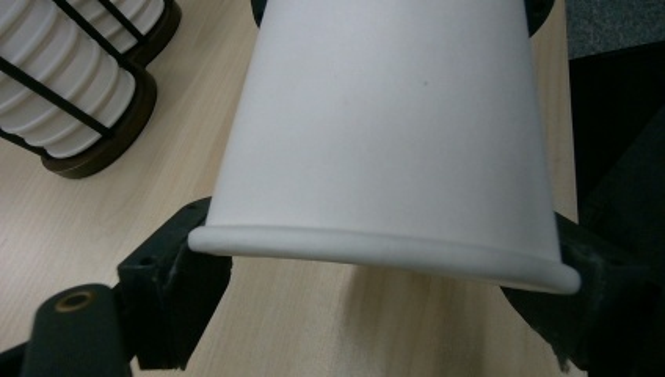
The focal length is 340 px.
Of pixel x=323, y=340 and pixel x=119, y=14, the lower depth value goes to pixel x=323, y=340.
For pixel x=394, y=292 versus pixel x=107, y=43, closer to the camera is pixel x=394, y=292.
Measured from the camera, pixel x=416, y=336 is 126 mm away.
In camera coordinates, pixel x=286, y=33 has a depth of 68 mm.
